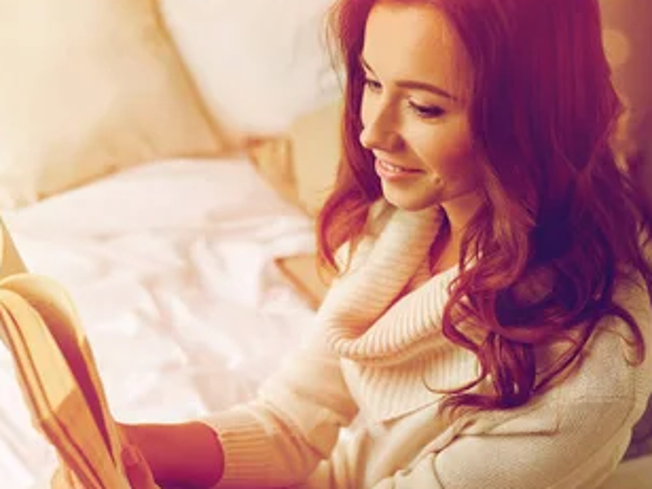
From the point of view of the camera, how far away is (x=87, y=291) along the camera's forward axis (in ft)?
4.20

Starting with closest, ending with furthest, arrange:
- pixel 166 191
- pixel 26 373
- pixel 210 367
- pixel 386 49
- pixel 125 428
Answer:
pixel 26 373 < pixel 386 49 < pixel 125 428 < pixel 210 367 < pixel 166 191

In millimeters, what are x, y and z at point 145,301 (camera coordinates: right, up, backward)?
(-245, -78, -1289)

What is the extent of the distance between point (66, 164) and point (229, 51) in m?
0.35

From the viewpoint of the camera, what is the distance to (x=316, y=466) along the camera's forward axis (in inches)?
39.9

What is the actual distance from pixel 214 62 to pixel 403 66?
98cm

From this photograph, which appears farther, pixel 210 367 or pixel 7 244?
pixel 210 367

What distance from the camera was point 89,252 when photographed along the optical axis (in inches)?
52.7

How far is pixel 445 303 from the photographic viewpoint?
2.70ft

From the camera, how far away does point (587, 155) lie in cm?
75

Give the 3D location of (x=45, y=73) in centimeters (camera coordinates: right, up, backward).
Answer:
(-44, 27, -148)

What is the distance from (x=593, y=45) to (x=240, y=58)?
99 centimetres

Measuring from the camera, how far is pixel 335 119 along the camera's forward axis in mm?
1556

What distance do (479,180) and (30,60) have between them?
3.10 feet

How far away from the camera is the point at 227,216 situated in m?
1.51

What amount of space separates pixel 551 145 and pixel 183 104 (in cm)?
99

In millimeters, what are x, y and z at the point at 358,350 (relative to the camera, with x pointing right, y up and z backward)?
(29, -96, -893)

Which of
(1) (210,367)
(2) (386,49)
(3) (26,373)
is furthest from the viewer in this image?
(1) (210,367)

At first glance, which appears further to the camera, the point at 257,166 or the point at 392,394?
the point at 257,166

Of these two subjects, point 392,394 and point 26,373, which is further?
point 392,394

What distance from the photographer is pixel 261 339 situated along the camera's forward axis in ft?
4.19

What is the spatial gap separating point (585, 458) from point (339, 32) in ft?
1.28

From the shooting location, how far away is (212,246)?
1.45 meters
